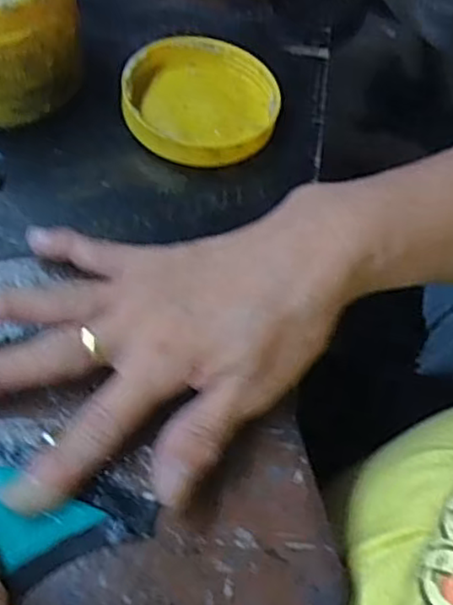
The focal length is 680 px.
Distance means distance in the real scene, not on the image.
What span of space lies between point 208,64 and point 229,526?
29.1 centimetres

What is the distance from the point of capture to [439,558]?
25.4 centimetres

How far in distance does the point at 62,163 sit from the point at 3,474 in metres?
0.194

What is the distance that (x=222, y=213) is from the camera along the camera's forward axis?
38.4 centimetres

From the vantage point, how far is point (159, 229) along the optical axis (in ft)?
1.240

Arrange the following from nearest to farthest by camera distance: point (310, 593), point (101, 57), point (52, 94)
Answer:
point (310, 593) < point (52, 94) < point (101, 57)

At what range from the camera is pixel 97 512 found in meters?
0.274

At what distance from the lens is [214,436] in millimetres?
270

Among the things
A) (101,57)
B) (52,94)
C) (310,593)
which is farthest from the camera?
(101,57)

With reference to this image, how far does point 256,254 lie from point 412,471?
0.425 ft

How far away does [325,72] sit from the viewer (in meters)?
0.450

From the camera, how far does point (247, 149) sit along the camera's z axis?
390 mm

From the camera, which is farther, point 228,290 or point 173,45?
point 173,45

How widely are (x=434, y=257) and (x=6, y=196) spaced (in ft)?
0.766

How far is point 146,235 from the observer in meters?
0.375

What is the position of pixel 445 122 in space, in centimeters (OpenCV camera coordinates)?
(48.7, -40.2, 153.4)

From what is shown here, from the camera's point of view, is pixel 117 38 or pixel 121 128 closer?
pixel 121 128

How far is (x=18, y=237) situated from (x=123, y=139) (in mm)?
91

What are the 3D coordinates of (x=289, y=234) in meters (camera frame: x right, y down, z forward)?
(0.026, -0.029, 0.287)

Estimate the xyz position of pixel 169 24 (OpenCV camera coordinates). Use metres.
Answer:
(-0.040, -0.194, 0.466)

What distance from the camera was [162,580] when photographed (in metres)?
0.265

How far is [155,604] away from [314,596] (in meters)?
0.061

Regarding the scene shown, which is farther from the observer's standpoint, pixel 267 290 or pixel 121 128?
pixel 121 128
